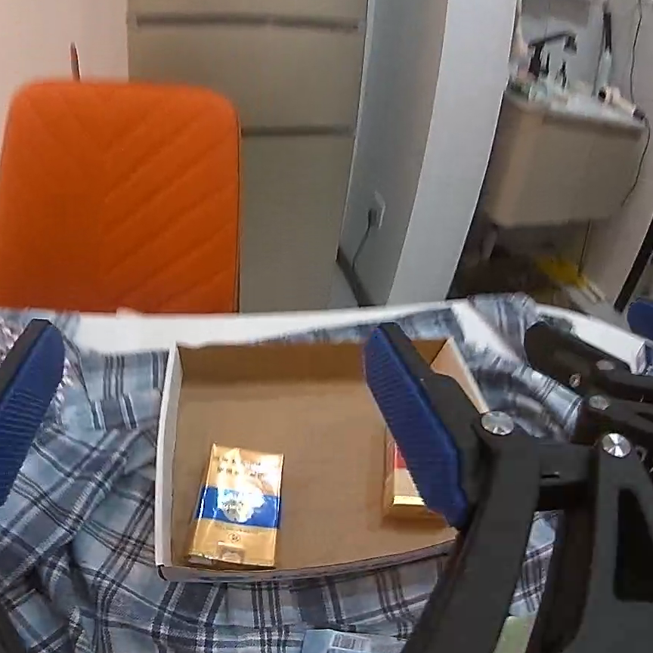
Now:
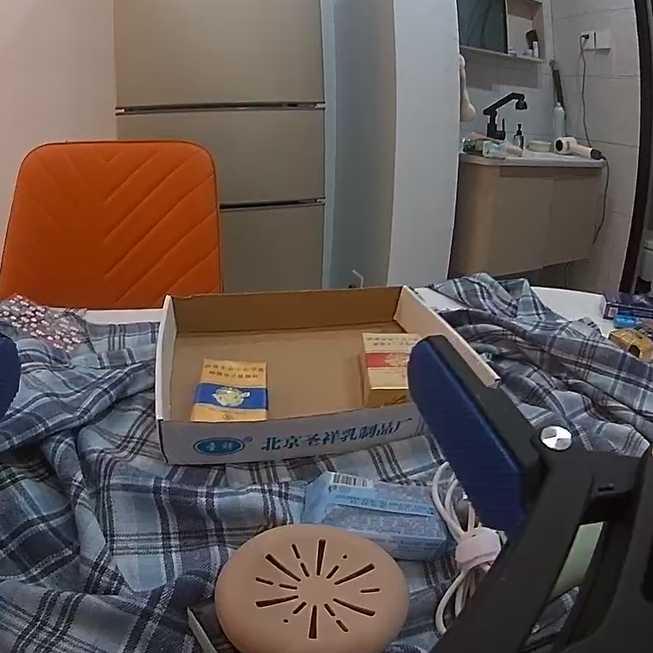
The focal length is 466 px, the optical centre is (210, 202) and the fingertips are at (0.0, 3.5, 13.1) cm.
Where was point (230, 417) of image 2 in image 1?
[235, 552]
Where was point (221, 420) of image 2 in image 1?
[225, 558]
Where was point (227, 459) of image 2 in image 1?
[229, 579]
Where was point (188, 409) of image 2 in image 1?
[190, 533]
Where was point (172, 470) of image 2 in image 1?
[171, 587]
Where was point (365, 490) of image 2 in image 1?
out of view
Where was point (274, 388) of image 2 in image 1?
[288, 495]
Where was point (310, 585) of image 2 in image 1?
out of view
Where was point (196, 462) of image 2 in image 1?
[196, 580]
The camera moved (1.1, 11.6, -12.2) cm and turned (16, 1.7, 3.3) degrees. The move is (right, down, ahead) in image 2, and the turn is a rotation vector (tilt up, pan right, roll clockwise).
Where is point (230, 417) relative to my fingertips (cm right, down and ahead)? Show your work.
Match in image 1: (235, 552)
Lens distortion: too large to triangulate
Depth ≈ 28.8 cm
Right of the camera ≈ 1.3 cm
Down from the camera ≈ 14.4 cm
Offset = (right, down, depth) - fingertips = (1.3, 14.4, 28.8) - (0.0, 3.5, 13.1) = (1.3, 10.9, 15.7) cm
Is that point where the fingertips would close? no
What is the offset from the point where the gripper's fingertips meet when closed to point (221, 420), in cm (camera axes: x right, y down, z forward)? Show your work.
Match in image 1: (225, 558)
Lens distortion: too large to triangulate
Depth ≈ 28.4 cm
Right of the camera ≈ 0.7 cm
Down from the camera ≈ 14.4 cm
Offset = (right, down, depth) - fingertips = (0.7, 14.4, 28.4) - (0.0, 3.5, 13.1) = (0.7, 10.9, 15.3) cm
Is that point where the fingertips would close? no
